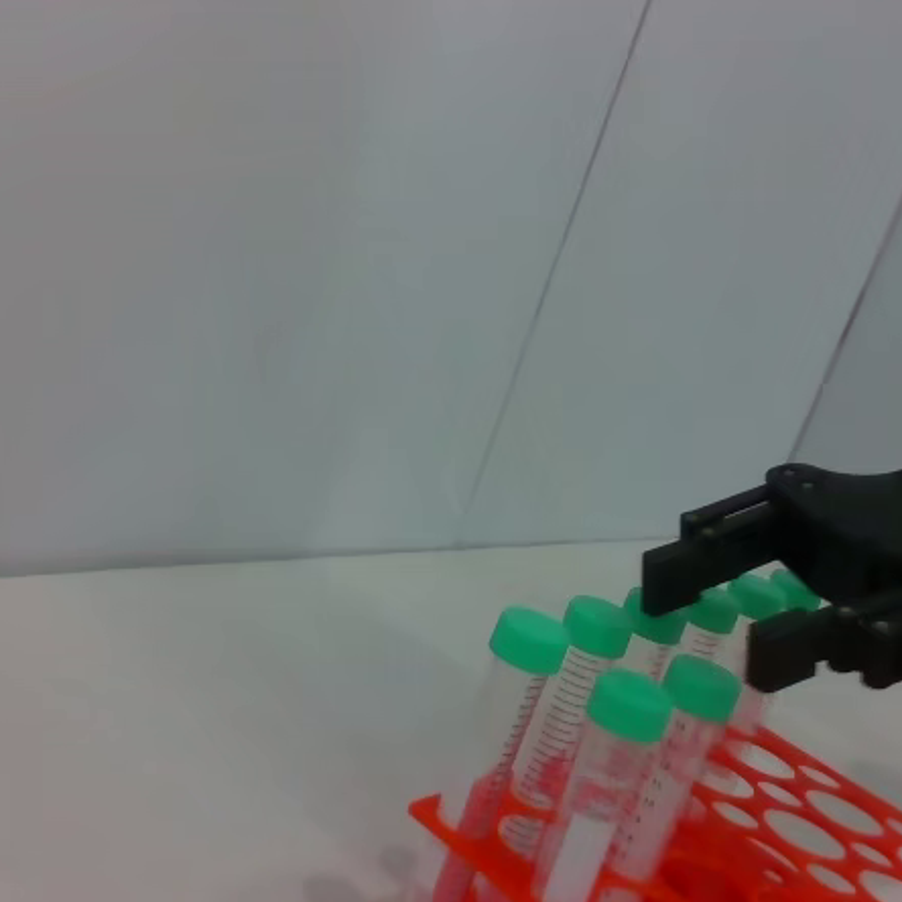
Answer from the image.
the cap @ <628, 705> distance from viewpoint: 32.1 centimetres
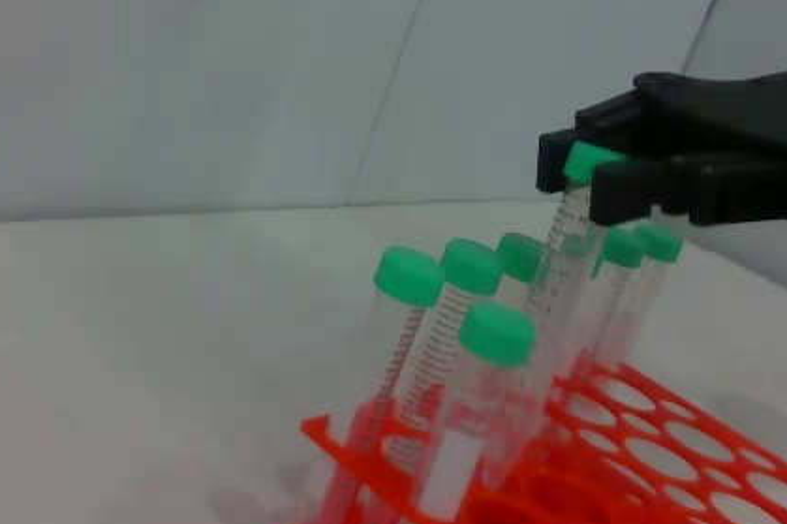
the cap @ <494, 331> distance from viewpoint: 33.1 centimetres
